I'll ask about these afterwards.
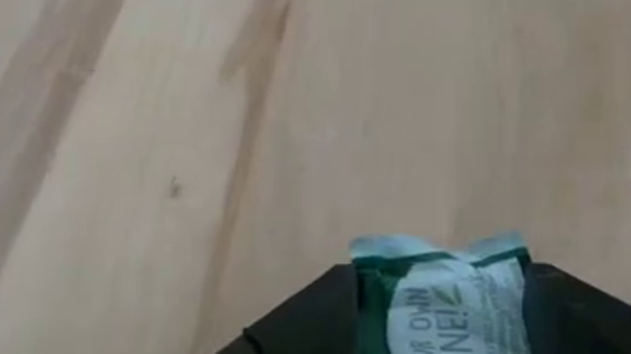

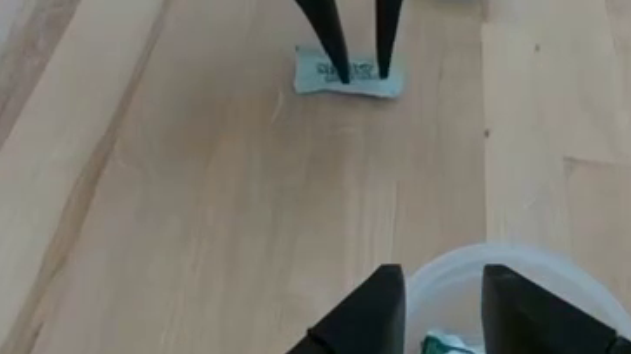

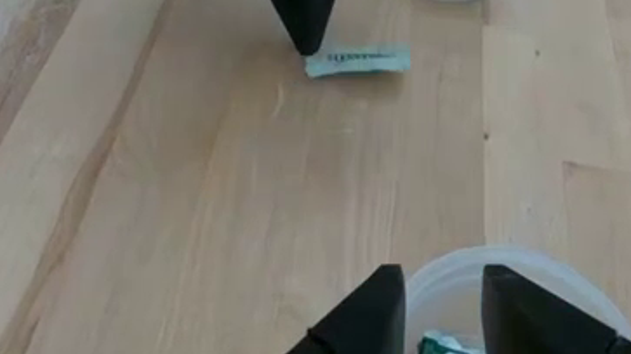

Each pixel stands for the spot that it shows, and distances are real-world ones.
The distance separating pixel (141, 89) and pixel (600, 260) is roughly 25.3 cm.
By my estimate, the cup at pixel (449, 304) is 22.2 cm from the camera.
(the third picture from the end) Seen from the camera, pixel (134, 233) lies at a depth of 12.8 cm.
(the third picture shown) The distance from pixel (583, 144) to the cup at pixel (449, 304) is 15.4 cm.
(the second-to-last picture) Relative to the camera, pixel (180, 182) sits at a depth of 27.8 cm.
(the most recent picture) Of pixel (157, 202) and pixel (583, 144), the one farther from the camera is pixel (583, 144).
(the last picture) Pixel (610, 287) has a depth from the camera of 26.6 cm.
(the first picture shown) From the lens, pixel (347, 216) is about 12.0 cm away.
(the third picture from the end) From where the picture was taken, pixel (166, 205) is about 12.9 cm away.
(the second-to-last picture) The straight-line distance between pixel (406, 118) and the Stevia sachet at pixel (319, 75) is 5.5 cm.
